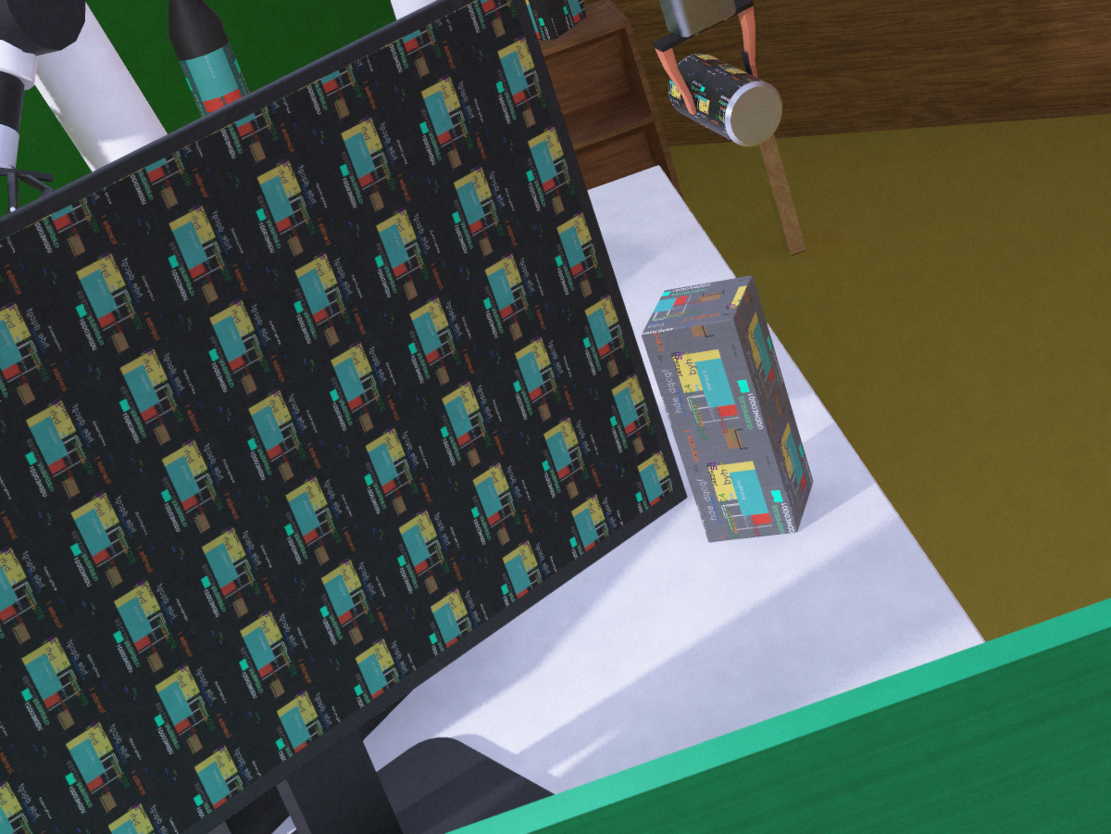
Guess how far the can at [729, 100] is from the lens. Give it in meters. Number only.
1.89

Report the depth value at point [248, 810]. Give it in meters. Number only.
1.30

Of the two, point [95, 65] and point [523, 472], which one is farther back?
point [95, 65]

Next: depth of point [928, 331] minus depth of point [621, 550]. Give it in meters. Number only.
1.77

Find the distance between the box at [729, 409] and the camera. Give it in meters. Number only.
1.41

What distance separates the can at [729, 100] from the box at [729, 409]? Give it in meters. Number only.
0.57

